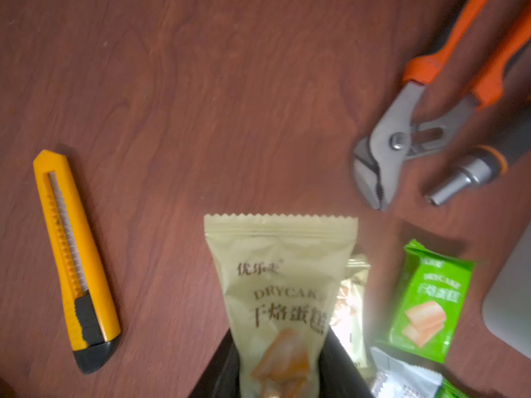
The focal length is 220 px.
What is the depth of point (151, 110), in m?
0.167
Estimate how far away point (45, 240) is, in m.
0.174
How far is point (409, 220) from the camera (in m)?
0.168
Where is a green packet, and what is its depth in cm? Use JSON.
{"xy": [437, 275], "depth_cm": 15.4}
